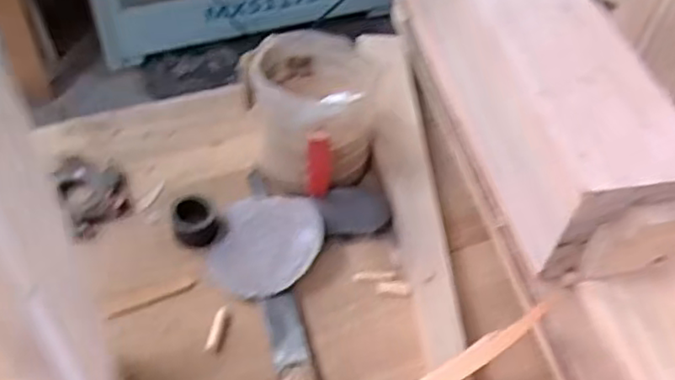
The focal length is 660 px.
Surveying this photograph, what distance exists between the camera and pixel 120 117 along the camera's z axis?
76.1 cm

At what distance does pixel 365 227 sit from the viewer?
2.134ft

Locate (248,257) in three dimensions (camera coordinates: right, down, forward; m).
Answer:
(-0.085, 0.064, 0.631)

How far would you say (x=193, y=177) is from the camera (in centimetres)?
71.7

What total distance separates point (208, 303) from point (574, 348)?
0.323 metres

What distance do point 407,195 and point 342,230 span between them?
7.7 cm

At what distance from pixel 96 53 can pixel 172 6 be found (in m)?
0.290

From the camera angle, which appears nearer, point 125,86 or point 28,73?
point 28,73

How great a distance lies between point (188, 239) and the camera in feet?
2.134

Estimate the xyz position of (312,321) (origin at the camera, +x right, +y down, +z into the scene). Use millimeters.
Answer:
(-23, 120, 606)

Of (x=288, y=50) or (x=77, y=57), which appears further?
(x=77, y=57)

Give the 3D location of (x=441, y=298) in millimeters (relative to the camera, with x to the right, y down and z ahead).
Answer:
(94, 98, 599)

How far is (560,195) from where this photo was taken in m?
0.530

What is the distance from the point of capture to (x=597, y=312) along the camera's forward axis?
1.767 feet

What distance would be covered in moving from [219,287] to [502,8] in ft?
1.215

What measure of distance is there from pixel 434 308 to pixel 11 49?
1393mm

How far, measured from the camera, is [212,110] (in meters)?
0.776

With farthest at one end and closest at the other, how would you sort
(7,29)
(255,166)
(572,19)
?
(7,29)
(255,166)
(572,19)

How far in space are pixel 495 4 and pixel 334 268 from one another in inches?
11.58

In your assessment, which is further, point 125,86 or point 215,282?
point 125,86

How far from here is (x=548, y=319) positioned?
1.830ft

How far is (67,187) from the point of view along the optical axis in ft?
2.184

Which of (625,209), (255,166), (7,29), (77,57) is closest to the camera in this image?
(625,209)
